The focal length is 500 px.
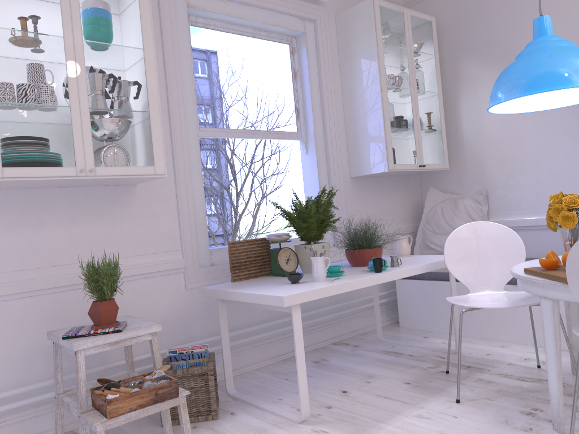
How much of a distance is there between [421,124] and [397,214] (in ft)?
2.68

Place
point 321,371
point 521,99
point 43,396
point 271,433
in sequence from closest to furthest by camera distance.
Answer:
point 271,433 → point 43,396 → point 521,99 → point 321,371

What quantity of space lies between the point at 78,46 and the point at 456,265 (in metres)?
2.25

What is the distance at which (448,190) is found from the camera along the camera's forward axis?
4436mm

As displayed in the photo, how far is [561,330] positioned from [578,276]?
5.03 feet

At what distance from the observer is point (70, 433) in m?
2.48

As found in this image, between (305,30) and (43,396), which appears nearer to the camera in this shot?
(43,396)

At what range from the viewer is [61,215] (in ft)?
8.60

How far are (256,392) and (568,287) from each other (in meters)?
1.71

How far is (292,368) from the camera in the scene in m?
3.20

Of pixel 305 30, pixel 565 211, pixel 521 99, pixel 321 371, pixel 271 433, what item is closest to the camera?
pixel 565 211

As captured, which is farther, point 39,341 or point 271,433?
point 39,341

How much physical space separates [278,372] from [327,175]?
156 cm

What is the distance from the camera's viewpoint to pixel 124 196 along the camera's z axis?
9.33 feet

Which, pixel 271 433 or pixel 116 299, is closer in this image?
pixel 271 433

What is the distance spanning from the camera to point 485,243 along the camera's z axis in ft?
9.33

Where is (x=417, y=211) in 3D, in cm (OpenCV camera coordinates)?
(117, -5, 460)

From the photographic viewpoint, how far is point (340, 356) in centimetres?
336

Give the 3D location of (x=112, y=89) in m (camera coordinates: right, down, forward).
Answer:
(-0.86, -0.62, 2.43)

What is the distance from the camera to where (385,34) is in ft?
12.5

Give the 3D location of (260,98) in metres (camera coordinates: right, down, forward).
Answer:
(-0.21, -0.87, 3.70)

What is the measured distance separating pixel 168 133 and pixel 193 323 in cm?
117

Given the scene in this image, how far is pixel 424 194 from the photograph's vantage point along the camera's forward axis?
463cm
